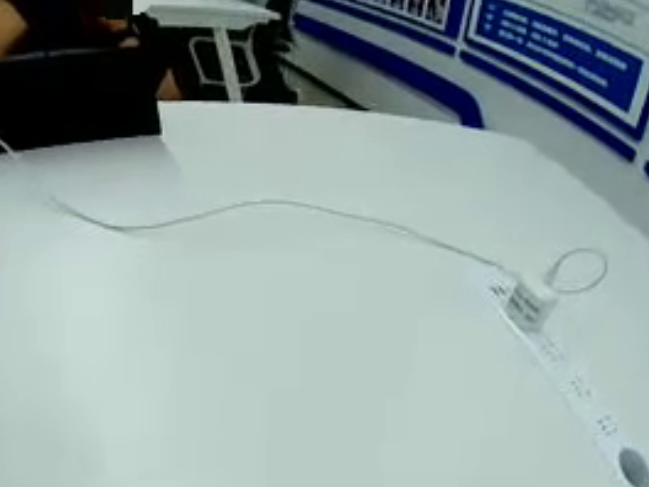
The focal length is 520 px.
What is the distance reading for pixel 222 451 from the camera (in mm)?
256

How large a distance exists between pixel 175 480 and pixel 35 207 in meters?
0.30

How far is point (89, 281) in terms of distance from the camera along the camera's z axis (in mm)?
343

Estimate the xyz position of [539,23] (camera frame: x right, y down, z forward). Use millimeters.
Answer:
(1129, -1084, 2236)

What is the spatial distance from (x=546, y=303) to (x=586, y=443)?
0.407ft

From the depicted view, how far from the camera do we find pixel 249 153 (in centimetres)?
60.7

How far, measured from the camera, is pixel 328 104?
150.50 inches

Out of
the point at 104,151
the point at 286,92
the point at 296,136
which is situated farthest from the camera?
the point at 286,92

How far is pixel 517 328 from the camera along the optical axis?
44.3cm

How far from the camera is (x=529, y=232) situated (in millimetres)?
642

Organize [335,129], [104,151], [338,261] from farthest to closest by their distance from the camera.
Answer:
[335,129]
[104,151]
[338,261]

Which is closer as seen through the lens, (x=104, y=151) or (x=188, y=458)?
(x=188, y=458)

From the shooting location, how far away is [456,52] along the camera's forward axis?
2.79 meters

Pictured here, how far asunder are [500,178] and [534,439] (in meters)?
0.54

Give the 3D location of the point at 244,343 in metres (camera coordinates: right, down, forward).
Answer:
(-0.052, 0.065, 0.332)

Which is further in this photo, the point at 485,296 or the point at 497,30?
the point at 497,30

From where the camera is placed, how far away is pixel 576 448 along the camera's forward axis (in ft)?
1.10

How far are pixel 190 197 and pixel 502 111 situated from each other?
2.45m

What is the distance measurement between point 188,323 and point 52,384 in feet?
0.33

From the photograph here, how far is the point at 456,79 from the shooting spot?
9.306ft

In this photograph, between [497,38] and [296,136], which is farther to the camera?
[497,38]

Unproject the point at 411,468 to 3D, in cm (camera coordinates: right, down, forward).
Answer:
(5.8, 12.6, 28.2)

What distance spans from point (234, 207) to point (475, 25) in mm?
2622
